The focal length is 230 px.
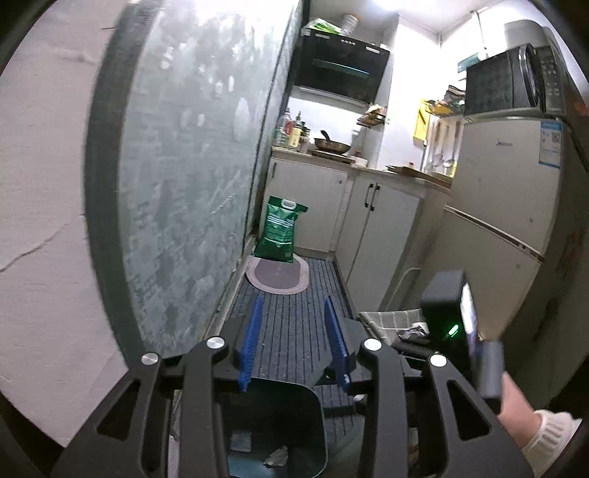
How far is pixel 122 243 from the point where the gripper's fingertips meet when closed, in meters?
0.227

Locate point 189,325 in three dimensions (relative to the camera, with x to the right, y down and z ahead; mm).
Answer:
(-263, 211, 511)

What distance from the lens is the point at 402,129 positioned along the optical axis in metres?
1.332

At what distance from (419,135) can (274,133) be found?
1.056 meters

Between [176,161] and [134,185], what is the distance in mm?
110

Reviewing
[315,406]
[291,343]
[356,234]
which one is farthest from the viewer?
[356,234]

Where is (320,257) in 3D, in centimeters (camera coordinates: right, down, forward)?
(21.5, 10.4, 170.8)

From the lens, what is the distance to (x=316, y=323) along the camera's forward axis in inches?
40.32

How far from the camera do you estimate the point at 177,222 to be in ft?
1.222

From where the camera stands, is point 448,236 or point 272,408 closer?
point 272,408

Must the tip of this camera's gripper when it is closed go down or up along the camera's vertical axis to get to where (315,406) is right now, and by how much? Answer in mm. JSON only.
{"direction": "down", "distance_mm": 298}

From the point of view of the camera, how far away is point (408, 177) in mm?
736

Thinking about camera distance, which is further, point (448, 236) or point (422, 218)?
point (422, 218)

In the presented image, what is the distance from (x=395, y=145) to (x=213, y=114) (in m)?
1.392

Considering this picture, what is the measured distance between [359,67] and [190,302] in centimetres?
204.3

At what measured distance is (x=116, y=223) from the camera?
0.196 metres

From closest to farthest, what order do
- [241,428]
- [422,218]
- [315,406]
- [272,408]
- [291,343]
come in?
[315,406], [272,408], [241,428], [422,218], [291,343]

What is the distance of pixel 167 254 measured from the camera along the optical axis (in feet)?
1.157

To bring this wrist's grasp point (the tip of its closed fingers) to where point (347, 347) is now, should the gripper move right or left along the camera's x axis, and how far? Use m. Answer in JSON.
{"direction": "right", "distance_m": 0.021}

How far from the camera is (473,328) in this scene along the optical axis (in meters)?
0.109

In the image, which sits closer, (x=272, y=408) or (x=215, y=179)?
(x=272, y=408)

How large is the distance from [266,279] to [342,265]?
0.501 m

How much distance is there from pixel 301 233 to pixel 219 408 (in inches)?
62.58

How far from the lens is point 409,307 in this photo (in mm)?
705

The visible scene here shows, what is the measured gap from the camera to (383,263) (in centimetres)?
85.7

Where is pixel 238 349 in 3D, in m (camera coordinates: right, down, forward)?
(-0.021, 0.041, 0.079)

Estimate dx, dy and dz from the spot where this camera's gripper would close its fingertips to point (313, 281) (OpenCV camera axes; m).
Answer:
(0.130, 0.199, 1.261)
